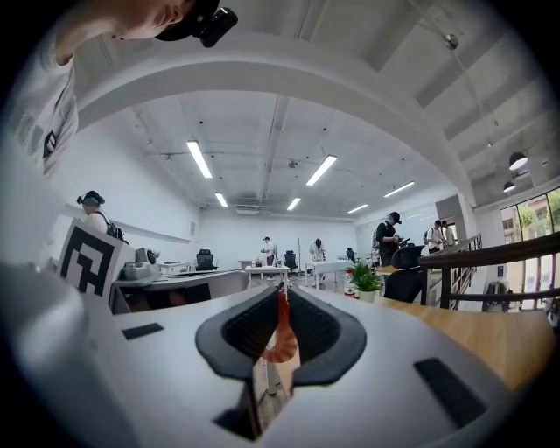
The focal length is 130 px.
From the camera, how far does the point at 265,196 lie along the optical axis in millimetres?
5725

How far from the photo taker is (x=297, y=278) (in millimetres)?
5301

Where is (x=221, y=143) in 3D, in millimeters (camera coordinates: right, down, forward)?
(-1475, -1866, 2703)

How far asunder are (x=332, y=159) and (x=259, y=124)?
1650 mm

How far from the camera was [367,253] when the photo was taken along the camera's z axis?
5.933 meters

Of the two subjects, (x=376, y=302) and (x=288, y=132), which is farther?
(x=288, y=132)

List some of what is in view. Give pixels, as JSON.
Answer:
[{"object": "orange-red shrimp", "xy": [281, 340]}]

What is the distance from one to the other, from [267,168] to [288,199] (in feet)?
8.664

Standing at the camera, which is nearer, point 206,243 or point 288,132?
point 288,132

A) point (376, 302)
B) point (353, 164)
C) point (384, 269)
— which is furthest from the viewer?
point (353, 164)

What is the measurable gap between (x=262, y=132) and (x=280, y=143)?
2.057 ft

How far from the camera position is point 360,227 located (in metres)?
6.596

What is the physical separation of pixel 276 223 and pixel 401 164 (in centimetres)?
563.1

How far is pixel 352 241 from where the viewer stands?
689.5cm

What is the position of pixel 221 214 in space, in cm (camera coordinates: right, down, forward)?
(-298.0, -37.9, 599.0)

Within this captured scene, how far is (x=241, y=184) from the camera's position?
460.4 cm

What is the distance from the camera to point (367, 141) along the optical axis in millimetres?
2812

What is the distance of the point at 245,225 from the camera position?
611.9 centimetres
